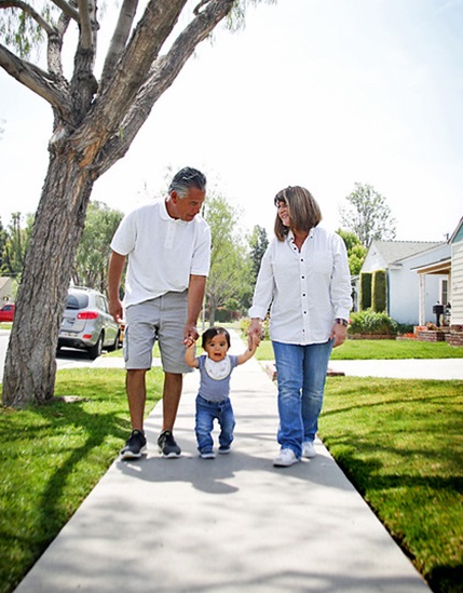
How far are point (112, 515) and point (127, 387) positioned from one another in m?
1.39

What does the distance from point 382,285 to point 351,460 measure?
27576mm

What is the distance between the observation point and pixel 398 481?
3.69 m

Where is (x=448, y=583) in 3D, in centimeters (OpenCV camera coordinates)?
(80, 105, 231)

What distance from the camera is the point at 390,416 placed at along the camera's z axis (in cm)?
610

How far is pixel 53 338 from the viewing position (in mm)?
6685

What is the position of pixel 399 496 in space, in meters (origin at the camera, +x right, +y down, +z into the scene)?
(0.91, 1.08, 3.38)

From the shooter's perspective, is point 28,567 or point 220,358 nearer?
point 28,567

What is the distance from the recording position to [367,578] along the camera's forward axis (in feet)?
7.88

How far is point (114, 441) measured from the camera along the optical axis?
4825 millimetres

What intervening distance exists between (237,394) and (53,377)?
7.54 feet

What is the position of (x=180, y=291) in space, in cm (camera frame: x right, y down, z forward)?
(-36, -4, 449)

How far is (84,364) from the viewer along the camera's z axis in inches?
529

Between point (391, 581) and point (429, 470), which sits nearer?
point (391, 581)

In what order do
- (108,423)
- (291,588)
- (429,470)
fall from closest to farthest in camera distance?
(291,588) → (429,470) → (108,423)

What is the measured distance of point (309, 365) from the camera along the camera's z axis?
444 cm

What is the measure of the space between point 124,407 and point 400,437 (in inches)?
119

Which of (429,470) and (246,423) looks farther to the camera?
(246,423)

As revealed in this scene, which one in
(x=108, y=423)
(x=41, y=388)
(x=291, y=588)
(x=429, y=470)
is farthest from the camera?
(x=41, y=388)

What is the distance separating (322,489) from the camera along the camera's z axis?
360cm

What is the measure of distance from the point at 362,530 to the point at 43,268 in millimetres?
4681

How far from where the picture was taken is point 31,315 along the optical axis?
651 centimetres

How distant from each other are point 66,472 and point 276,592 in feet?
6.39
